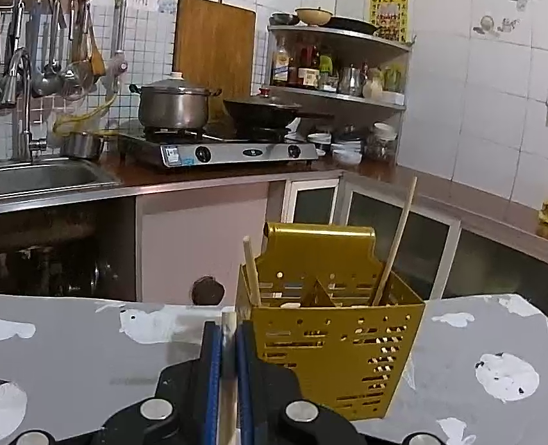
Which has the larger depth value, the point at x=327, y=153 or the point at x=95, y=372? point at x=327, y=153
Tell me which of the point at x=398, y=102 and the point at x=177, y=356 sits nearer to the lens. point at x=177, y=356
How far into the scene is the point at x=261, y=431, counting from the camera? Give it in inches. 2.9
